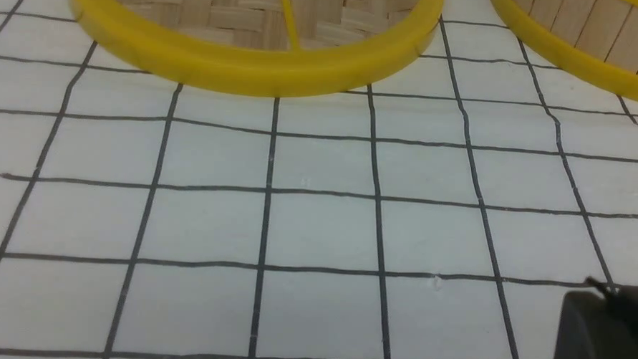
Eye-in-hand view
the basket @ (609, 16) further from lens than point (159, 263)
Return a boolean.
True
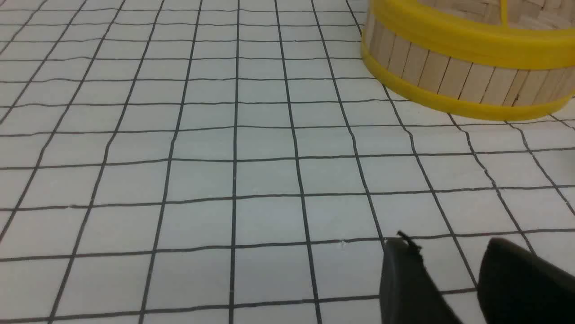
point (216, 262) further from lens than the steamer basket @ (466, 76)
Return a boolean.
False
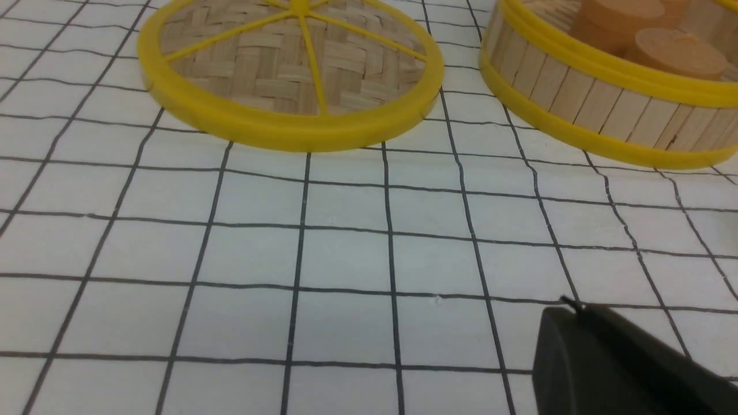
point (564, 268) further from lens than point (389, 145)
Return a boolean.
False
